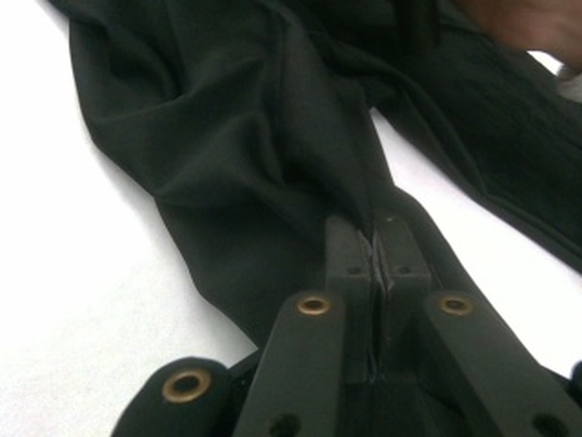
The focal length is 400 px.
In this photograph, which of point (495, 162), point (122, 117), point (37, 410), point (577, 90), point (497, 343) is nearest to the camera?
point (497, 343)

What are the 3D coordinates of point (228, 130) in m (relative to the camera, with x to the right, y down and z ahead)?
(-0.023, -0.033, 0.150)

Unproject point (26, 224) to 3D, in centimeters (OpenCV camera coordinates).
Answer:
(-8.3, 0.2, 13.1)

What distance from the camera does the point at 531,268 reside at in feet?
0.660

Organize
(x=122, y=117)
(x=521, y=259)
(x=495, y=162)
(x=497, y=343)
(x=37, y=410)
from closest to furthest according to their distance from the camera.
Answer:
(x=497, y=343) < (x=37, y=410) < (x=122, y=117) < (x=521, y=259) < (x=495, y=162)

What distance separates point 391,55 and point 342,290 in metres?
0.201

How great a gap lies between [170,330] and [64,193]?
5.9 cm

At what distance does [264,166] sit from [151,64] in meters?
0.072

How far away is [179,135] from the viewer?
0.148 meters

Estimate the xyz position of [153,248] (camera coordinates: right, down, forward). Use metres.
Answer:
(-0.047, 0.010, 0.140)

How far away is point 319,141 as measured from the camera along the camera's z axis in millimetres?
135

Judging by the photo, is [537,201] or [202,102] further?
[537,201]

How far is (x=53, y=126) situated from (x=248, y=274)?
93mm

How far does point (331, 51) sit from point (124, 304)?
0.525 feet

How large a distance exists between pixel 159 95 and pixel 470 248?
0.531 feet

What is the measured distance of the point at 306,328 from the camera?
0.066m

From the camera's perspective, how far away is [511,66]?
11.52 inches

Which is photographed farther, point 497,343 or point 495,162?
point 495,162

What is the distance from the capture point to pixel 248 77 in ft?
0.541

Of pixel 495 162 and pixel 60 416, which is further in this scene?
pixel 495 162

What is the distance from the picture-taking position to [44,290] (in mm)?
123

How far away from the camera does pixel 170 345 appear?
0.127 meters

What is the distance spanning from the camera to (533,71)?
29.9 centimetres
